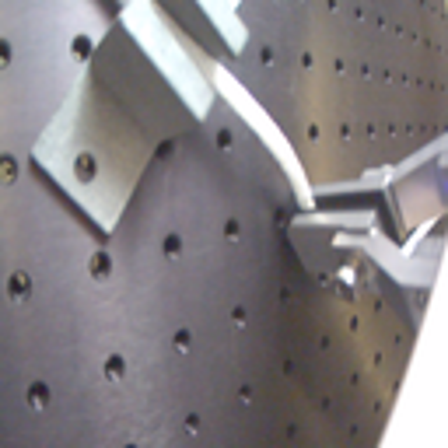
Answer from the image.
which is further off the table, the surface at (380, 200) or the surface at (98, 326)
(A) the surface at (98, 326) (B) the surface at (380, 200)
B
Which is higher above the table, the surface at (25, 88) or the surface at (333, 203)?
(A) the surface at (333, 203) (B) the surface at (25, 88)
A
